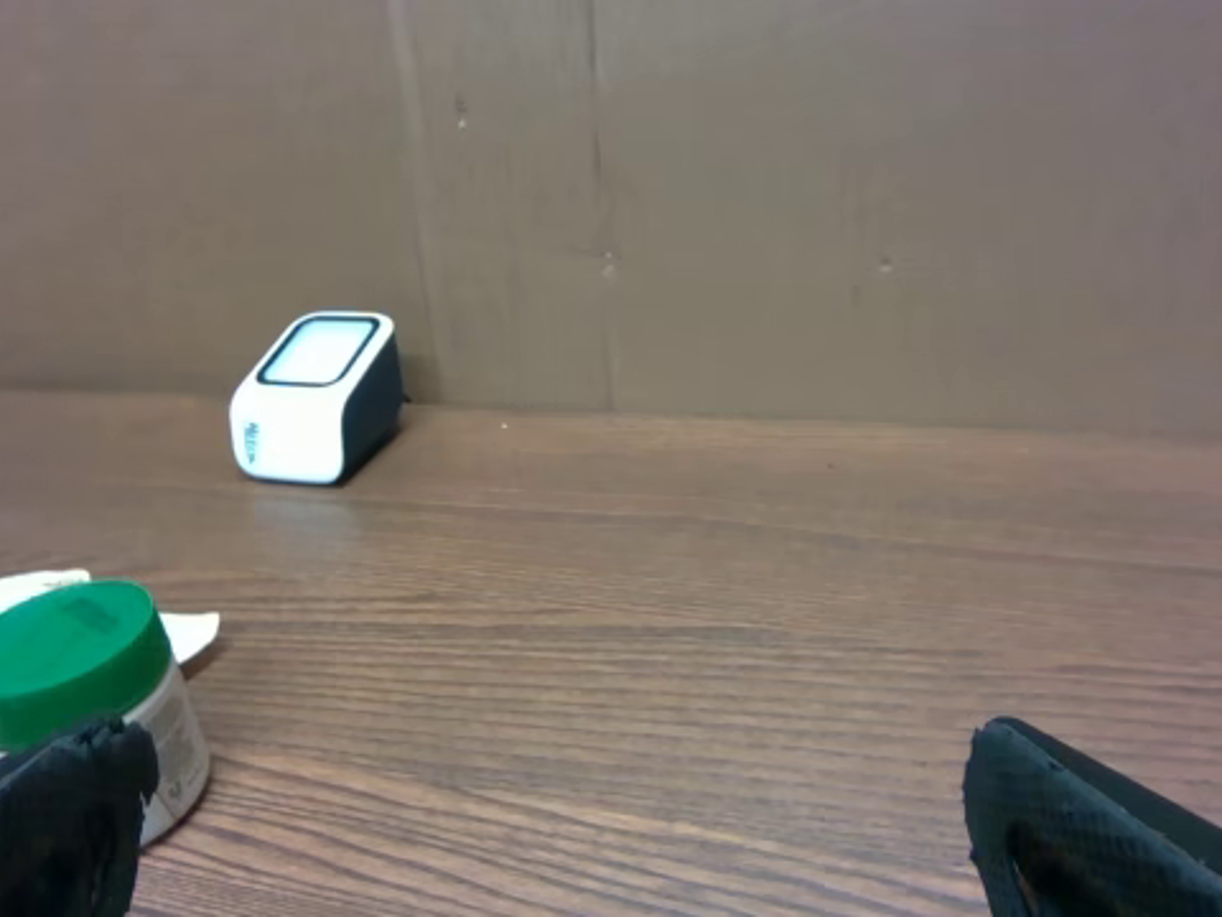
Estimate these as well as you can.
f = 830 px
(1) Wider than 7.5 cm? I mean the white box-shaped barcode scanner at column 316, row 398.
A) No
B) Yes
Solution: B
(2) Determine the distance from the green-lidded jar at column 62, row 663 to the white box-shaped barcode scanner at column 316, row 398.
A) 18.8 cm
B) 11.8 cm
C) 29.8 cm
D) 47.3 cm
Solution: C
